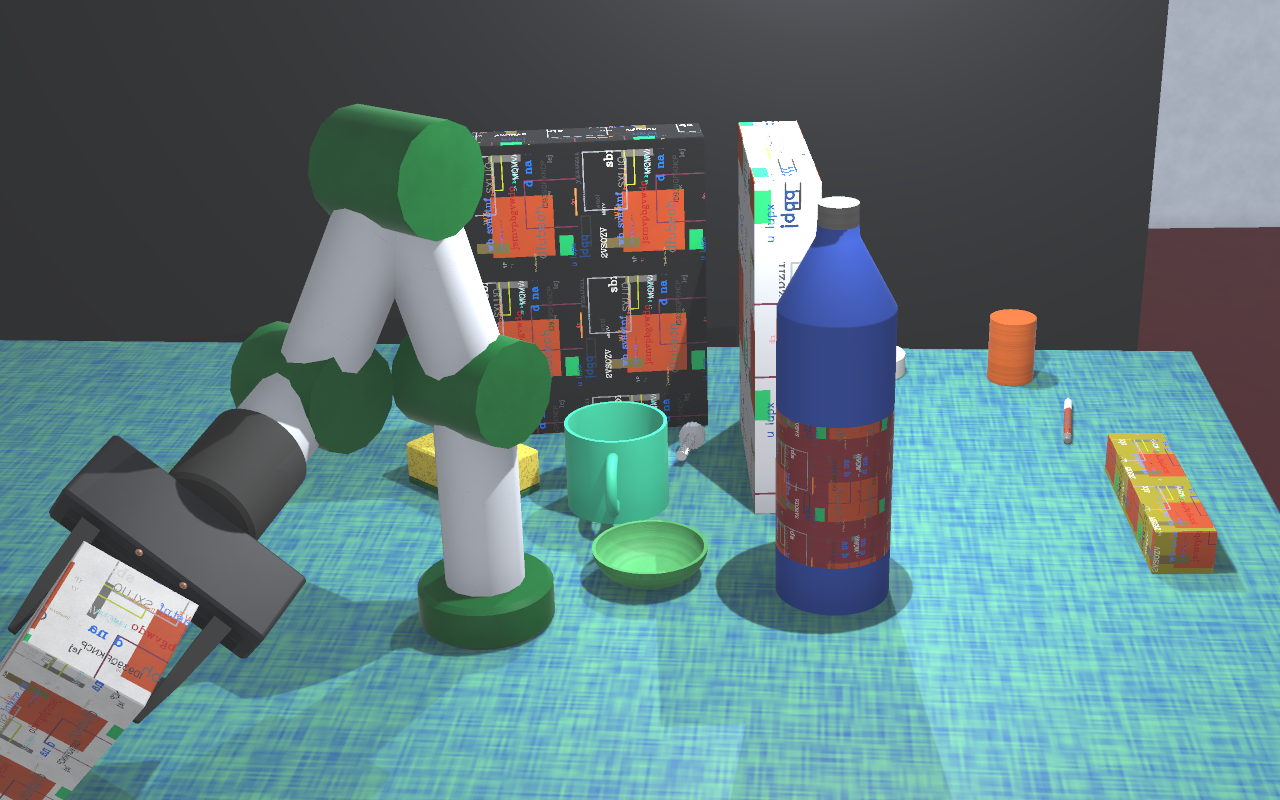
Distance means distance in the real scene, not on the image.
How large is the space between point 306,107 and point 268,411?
1044mm

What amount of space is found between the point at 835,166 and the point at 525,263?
0.65 metres

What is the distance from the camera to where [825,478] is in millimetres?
1249

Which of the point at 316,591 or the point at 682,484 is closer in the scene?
the point at 316,591

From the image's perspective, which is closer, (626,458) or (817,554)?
(817,554)

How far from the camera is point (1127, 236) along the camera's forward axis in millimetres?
2075

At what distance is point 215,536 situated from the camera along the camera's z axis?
1091 millimetres

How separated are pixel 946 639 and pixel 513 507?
333mm

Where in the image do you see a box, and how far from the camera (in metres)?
(601, 262), 1.559 metres

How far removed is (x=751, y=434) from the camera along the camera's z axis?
1469 millimetres

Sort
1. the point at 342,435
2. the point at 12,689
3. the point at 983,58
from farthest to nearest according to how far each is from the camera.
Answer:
the point at 983,58 → the point at 342,435 → the point at 12,689

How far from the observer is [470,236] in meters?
2.16

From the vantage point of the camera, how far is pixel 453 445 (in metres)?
1.22

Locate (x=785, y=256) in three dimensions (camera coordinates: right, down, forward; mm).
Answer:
(116, -115, 1364)

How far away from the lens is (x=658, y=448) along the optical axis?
4.713 feet

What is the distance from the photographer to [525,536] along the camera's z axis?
4.681 ft

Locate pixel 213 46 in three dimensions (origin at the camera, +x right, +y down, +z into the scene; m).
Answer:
(-0.524, -0.434, 2.096)

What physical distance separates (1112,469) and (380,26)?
1.06 meters
